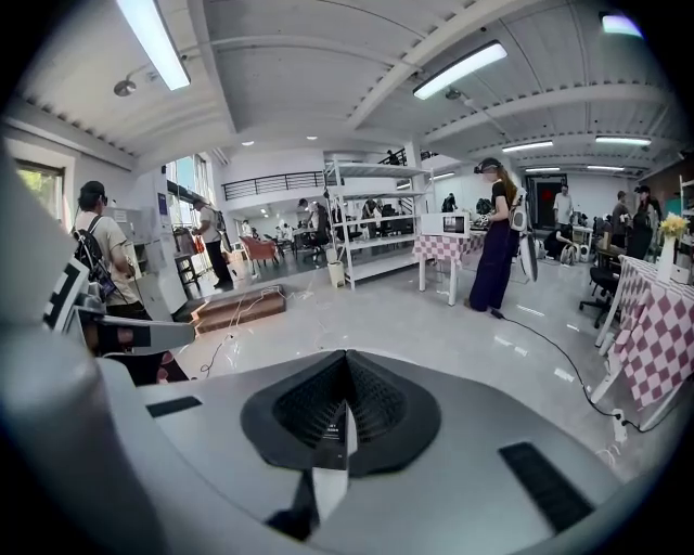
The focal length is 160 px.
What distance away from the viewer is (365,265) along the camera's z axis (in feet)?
9.569

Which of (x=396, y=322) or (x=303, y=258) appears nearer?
(x=396, y=322)

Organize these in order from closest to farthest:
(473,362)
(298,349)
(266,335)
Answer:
1. (473,362)
2. (298,349)
3. (266,335)

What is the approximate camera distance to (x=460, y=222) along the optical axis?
4.287 ft

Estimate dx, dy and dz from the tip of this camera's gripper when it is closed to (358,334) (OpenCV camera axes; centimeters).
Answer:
(11.0, 51.6, 138.0)

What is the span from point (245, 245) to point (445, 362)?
3.762 metres

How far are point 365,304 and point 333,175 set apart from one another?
2.058 metres

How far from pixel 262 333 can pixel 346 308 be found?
101.1cm

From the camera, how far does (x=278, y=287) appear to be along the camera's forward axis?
2.415 meters

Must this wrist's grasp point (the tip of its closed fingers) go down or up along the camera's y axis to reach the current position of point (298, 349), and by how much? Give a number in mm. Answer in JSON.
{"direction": "down", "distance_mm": 628}

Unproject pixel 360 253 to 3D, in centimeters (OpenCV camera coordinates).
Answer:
(30.2, -48.8, 372.1)

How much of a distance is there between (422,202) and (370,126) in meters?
1.825

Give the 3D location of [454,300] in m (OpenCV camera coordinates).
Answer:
(1.199, 0.297, 1.621)

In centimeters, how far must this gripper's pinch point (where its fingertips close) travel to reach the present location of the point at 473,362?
136.9

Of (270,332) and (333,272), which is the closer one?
(270,332)

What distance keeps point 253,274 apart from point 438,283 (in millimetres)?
3452

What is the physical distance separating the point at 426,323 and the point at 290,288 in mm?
2091

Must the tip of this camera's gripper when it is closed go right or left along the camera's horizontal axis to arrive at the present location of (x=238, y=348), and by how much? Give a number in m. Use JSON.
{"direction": "left", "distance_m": 1.105}

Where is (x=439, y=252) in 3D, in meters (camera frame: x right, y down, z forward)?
(0.997, -0.241, 1.621)

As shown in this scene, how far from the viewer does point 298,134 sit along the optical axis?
6.936 feet

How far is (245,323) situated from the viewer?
184.2 cm

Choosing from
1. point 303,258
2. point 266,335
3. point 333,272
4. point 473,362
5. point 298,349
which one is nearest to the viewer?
point 473,362

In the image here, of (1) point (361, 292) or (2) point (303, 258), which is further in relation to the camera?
(2) point (303, 258)

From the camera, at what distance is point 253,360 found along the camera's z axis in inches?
49.24

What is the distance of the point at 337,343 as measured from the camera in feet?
4.618

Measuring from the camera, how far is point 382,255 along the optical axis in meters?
3.341

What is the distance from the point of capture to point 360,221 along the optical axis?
229.4cm
